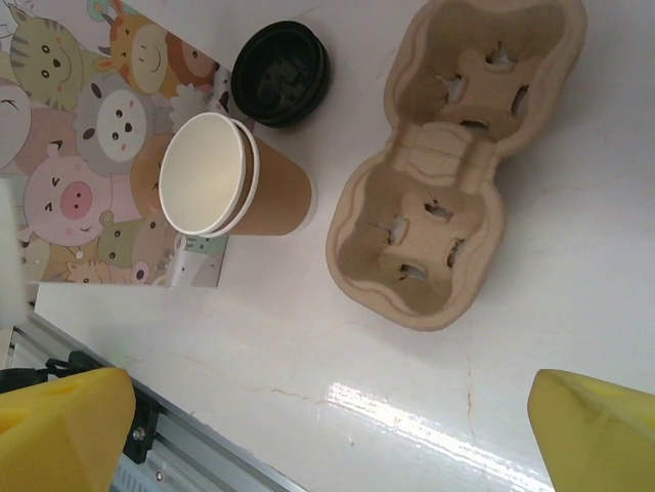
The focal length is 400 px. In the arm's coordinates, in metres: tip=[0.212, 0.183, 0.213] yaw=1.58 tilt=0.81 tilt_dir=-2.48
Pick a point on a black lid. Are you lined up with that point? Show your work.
Black lid: pixel (280, 77)
Going straight down, the gripper lands at: (497, 337)
Offset right in the image: about -0.167 m
Offset up in the image: about 0.225 m
Image right, in the arm's axes = (cos(yaw), sin(yaw)) = (cos(1.58), sin(1.58)) = (-0.009, 1.000)
Image up, in the arm's axes = (-sin(yaw), cos(yaw)) = (-1.000, -0.009)
Move = offset right * image right + offset up * image up = -0.167 * (-0.009, 1.000) + 0.225 * (-1.000, -0.009) = (-0.223, -0.169) m
Target = tip + move = (0.212, 0.183) + (-0.223, -0.169) = (-0.011, 0.014) m
Distance to move = sqrt((-0.223)^2 + (-0.169)^2) = 0.280 m
Lined up (within 0.02 m)? 0.280 >= 0.02, so no
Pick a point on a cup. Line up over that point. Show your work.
Cup: pixel (226, 183)
Going straight down, the gripper lands at: (497, 337)
Offset right in the image: about -0.145 m
Offset up in the image: about 0.100 m
Image right, in the arm's axes = (cos(yaw), sin(yaw)) = (cos(1.58), sin(1.58)) = (-0.009, 1.000)
Image up, in the arm's axes = (-sin(yaw), cos(yaw)) = (-1.000, -0.009)
Move = offset right * image right + offset up * image up = -0.145 * (-0.009, 1.000) + 0.100 * (-1.000, -0.009) = (-0.099, -0.146) m
Target = tip + move = (0.212, 0.183) + (-0.099, -0.146) = (0.113, 0.037) m
Distance to move = sqrt((-0.099)^2 + (-0.146)^2) = 0.176 m
Lined up already (within 0.02 m)? 0.176 >= 0.02, so no
